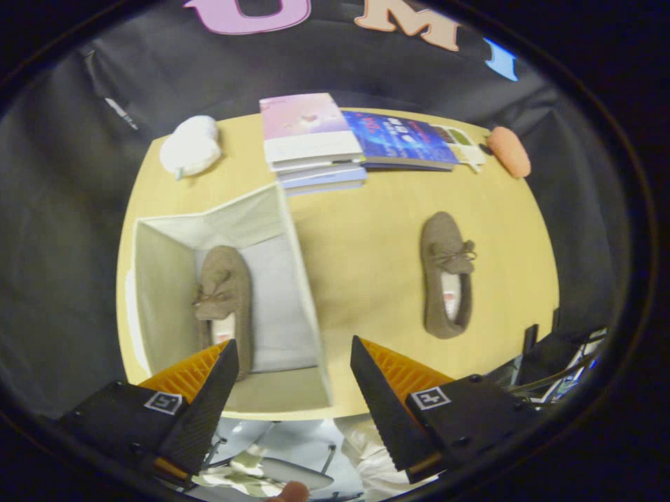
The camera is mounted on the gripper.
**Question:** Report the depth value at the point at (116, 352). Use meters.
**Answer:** 0.355 meters

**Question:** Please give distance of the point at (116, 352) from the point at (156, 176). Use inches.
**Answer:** 23.0 inches

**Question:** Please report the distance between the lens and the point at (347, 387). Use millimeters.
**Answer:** 301 millimeters

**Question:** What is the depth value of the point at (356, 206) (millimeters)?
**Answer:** 412 millimeters

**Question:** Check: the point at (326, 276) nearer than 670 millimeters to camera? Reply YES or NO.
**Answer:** YES

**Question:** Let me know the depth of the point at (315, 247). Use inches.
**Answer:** 14.8 inches

